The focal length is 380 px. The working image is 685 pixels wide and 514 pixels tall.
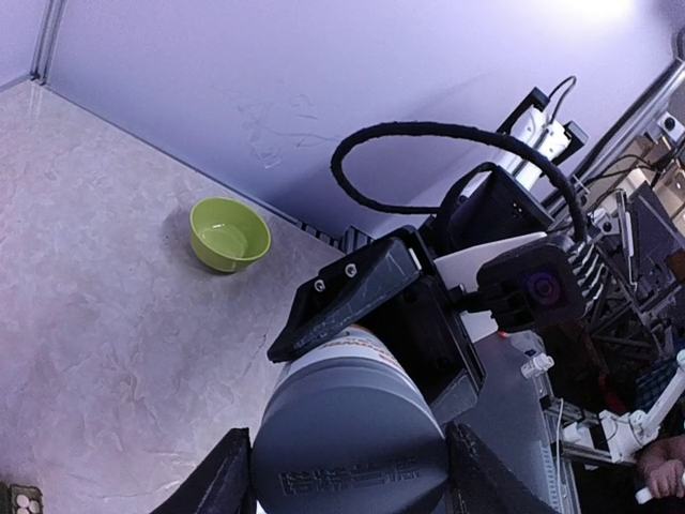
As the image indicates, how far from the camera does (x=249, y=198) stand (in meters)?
0.66

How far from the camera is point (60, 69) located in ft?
1.78

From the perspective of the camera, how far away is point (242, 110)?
1.991ft

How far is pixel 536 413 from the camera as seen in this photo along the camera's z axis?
670 mm

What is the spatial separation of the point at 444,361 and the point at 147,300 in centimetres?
34.5

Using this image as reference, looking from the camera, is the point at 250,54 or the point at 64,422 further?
the point at 250,54

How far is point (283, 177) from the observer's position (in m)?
0.68

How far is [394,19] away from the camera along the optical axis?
0.50 m

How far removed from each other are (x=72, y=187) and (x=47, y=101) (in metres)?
0.24

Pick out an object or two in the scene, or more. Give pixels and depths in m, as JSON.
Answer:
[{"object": "lime-green plastic bowl", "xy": [227, 231], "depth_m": 0.515}]

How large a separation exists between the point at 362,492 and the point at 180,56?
677 millimetres

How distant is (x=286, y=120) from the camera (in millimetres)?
616

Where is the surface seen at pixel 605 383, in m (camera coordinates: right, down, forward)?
(1.689, 0.813, 1.947)

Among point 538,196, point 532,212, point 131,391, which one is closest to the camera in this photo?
point 532,212

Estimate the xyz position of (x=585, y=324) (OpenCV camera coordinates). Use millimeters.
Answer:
(2331, 645, 3094)

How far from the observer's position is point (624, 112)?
0.53 metres

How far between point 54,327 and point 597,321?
401.3 cm

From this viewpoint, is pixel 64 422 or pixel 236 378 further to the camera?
pixel 236 378
